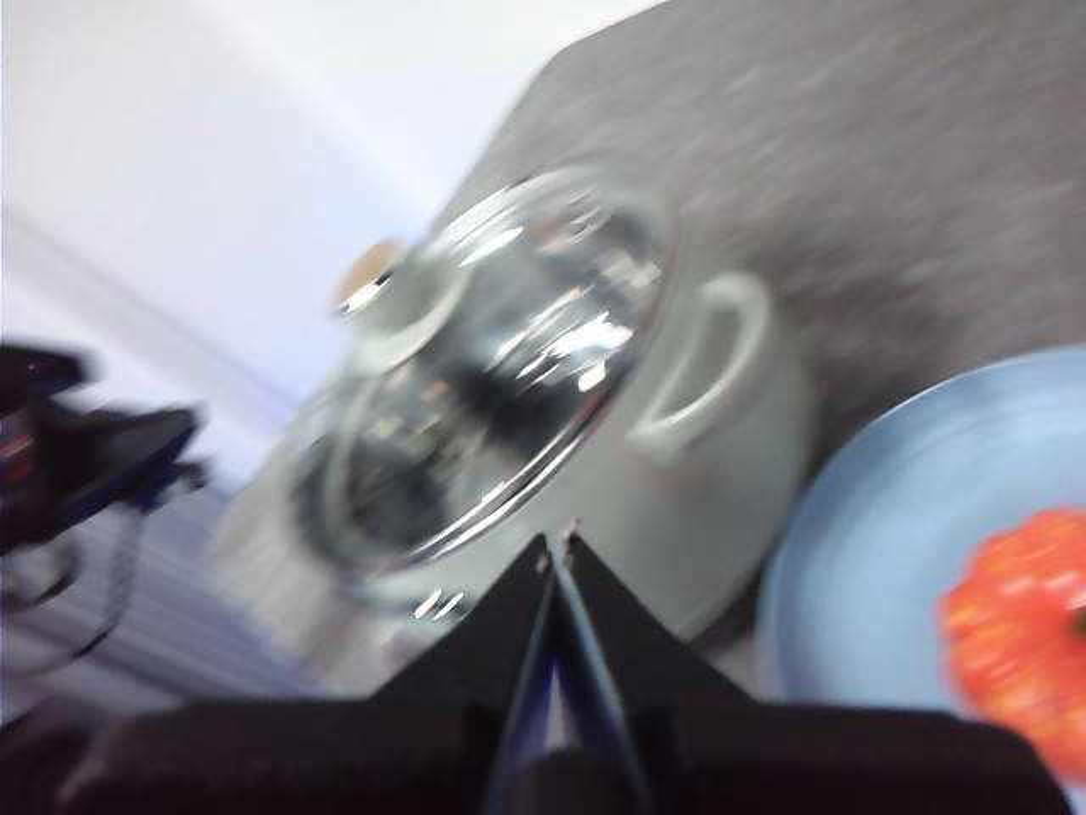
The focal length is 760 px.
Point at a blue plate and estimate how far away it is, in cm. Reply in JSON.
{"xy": [981, 450], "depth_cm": 30.7}
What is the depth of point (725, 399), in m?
0.257
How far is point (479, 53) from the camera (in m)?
1.063
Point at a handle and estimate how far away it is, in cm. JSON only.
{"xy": [737, 296], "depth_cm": 28.0}
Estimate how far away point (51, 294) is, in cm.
117.5
